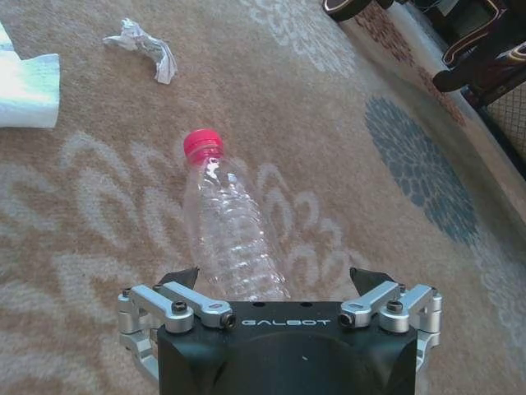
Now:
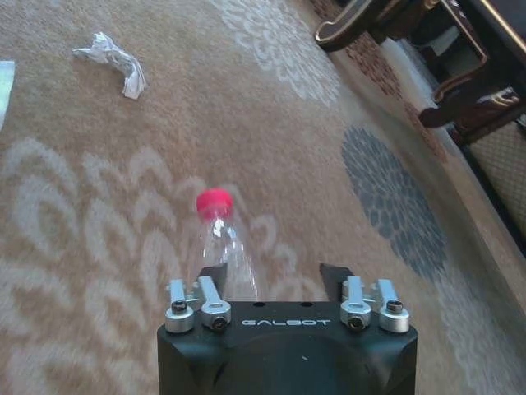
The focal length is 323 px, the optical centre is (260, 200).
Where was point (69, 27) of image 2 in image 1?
[94, 16]
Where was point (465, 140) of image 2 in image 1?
[481, 101]
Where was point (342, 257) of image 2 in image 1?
[382, 227]
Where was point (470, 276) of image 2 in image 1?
[502, 238]
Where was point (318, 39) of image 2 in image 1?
[327, 8]
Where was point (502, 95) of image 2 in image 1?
[519, 50]
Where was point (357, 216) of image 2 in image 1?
[390, 185]
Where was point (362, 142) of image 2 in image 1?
[383, 112]
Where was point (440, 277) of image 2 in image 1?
[474, 241]
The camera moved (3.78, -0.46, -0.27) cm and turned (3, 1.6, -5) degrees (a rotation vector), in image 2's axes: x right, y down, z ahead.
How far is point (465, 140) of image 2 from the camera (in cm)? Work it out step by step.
Match in image 1: (481, 101)
Lens distortion: small
Without the rotation = (481, 101) rotated by (-3, -1.6, 5) degrees = (472, 139)
Shift in x = 472 - 465 = 7 px, too small to triangulate
Depth by eye ≈ 169.2 cm
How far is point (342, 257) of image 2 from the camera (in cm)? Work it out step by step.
Match in image 1: (382, 227)
Lens distortion: small
Without the rotation = (382, 227) rotated by (-3, -1.6, 5) degrees = (369, 254)
Shift in x = 369 - 342 = 27 px
Pixels from centre = 369 - 260 = 109 px
Depth = (focal length * move right - pixels from centre * move ahead) / shift = (323 * 3.78 - 109 * (-0.27)) / 27 = (1220.94 - (-29.43)) / 27 = 1250.37 / 27 = 46.3 cm
